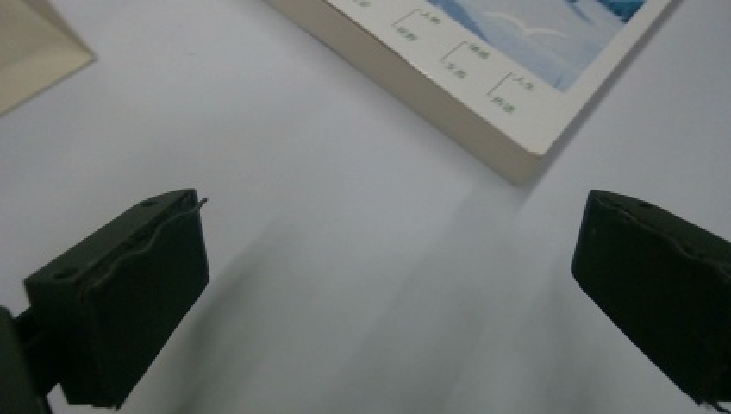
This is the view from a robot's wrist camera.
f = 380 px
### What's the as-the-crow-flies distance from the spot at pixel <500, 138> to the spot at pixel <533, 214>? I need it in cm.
2.8 cm

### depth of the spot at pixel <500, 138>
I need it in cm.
12.2 cm

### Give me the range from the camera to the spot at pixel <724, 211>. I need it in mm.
135 mm

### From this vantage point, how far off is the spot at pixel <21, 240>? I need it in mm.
109 mm

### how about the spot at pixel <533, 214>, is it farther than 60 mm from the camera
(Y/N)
Y

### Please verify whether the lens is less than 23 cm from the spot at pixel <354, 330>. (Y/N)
Y

